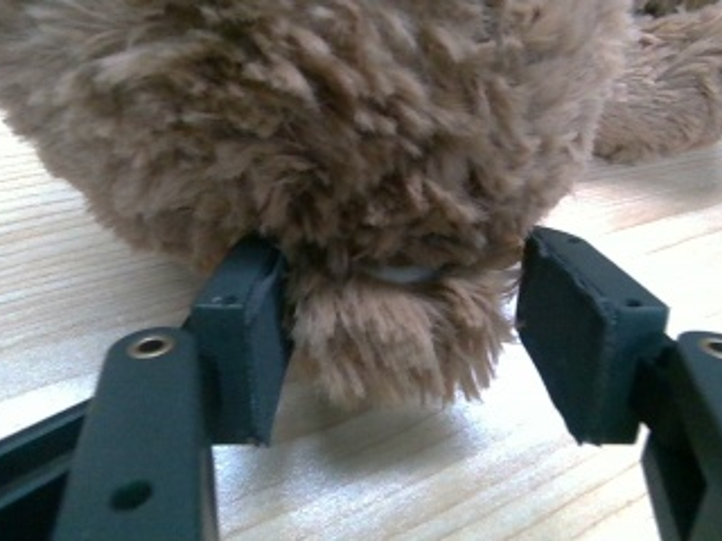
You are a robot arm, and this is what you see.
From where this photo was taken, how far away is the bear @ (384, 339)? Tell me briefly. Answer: About 3.2 inches from the camera.
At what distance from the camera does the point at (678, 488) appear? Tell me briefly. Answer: It's about 2.5 inches away.
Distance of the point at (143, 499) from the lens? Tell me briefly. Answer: Close to 2.0 inches.
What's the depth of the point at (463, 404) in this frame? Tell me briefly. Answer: It's roughly 5.0 inches from the lens.
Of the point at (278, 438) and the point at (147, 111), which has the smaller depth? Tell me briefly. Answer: That's the point at (147, 111).
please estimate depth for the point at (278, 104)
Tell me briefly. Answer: Depth: 2.4 inches.
